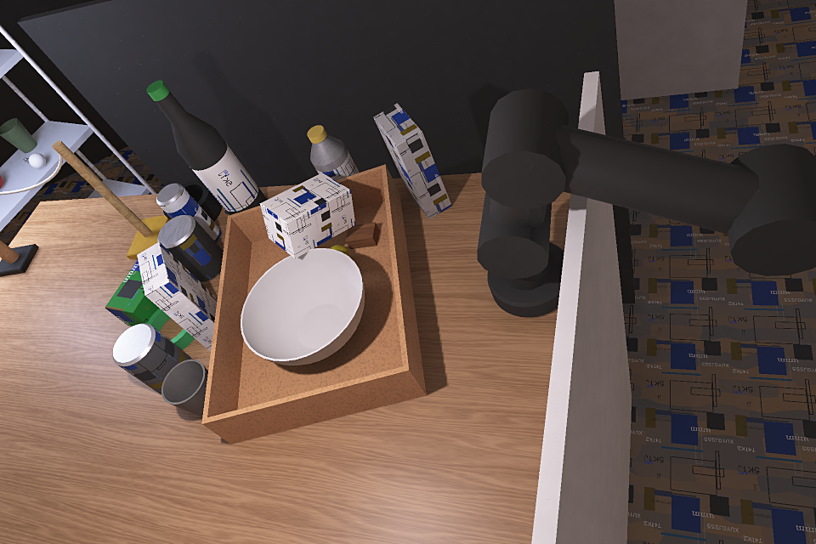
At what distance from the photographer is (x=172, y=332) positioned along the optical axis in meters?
1.068

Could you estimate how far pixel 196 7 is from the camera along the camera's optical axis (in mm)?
1289

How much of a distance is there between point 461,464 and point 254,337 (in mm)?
367

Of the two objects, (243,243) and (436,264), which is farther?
(243,243)

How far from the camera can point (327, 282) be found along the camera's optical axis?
3.228ft

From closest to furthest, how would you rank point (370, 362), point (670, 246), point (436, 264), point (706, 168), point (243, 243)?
point (706, 168), point (370, 362), point (436, 264), point (243, 243), point (670, 246)

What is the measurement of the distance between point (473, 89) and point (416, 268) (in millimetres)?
519

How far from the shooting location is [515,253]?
0.754m

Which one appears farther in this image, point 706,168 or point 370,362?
point 370,362

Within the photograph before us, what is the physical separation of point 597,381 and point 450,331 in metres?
0.213

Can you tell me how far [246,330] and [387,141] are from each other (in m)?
0.366

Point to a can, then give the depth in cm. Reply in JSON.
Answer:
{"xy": [147, 354], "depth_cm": 90.6}

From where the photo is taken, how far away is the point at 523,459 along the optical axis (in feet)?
2.432

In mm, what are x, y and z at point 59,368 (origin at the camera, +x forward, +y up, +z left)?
(1108, -175, 632)

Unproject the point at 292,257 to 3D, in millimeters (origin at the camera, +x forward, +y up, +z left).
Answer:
(969, 24, 183)

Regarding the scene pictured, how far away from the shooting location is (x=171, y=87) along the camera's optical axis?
1.508m

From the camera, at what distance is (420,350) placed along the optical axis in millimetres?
878

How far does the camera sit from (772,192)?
572 mm
